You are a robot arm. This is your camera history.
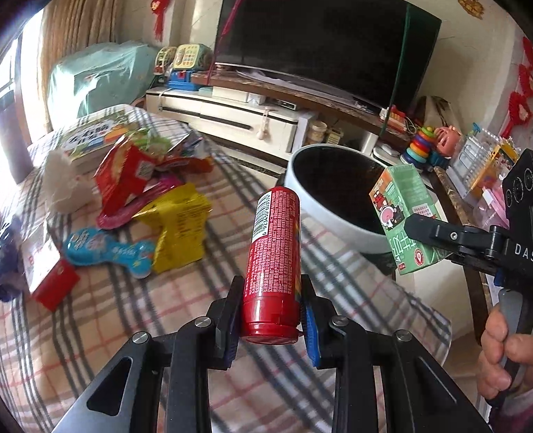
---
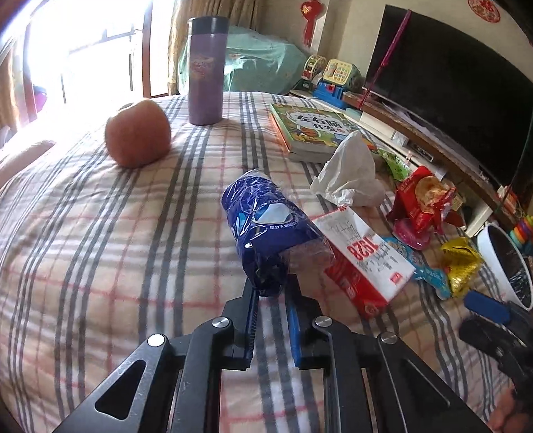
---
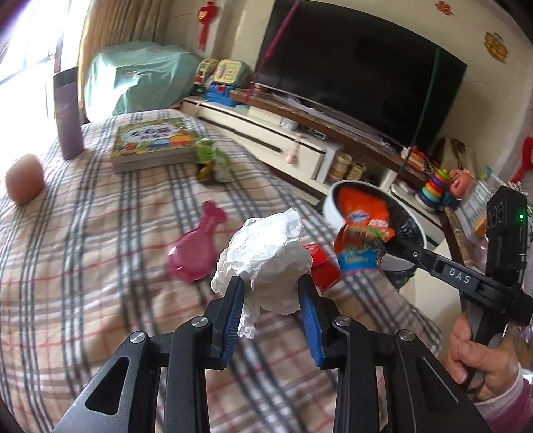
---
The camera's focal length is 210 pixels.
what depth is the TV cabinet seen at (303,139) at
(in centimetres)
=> Around 112 centimeters.
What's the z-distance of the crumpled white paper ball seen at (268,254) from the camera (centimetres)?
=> Around 11 centimeters.
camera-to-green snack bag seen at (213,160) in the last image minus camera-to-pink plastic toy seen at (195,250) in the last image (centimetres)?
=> Around 11 centimeters.
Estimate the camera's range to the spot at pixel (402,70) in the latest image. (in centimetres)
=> Around 79 centimeters.
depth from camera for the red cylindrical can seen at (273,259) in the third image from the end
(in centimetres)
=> Around 10 centimeters.
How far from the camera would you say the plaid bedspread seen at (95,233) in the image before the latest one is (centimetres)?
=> Around 16 centimeters.
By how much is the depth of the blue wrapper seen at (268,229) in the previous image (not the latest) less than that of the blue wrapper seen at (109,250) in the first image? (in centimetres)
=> 5 centimeters.
